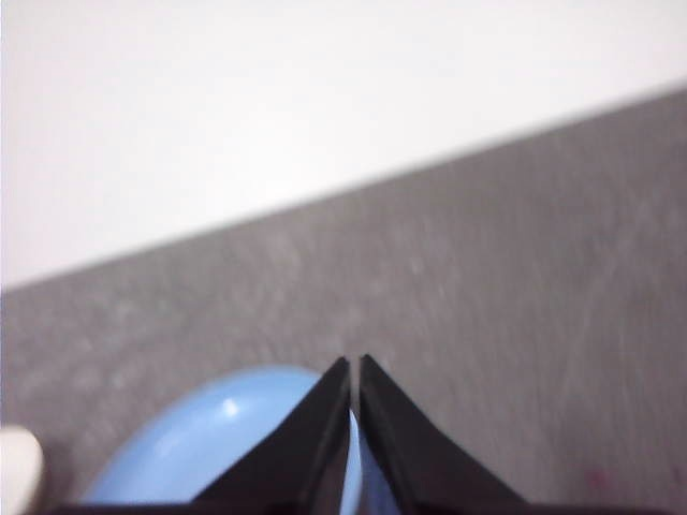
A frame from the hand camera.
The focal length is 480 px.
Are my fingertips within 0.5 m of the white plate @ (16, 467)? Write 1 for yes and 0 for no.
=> 1
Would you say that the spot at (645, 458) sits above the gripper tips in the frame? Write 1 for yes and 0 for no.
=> 0.
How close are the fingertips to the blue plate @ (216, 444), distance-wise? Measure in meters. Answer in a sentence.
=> From the fingertips, the distance to the blue plate @ (216, 444) comes to 0.281 m.
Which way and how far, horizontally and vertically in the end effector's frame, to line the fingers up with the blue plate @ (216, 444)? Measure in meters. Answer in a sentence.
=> To center the blue plate @ (216, 444) on the tool axis, the gripper moves 0.101 m left and 0.189 m down.
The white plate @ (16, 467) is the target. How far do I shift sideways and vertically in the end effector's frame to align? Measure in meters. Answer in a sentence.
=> Aligning the claw with the white plate @ (16, 467) in the gripper's own frame takes 0.282 m left and 0.239 m down.
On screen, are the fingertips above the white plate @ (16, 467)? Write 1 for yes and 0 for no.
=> 1.
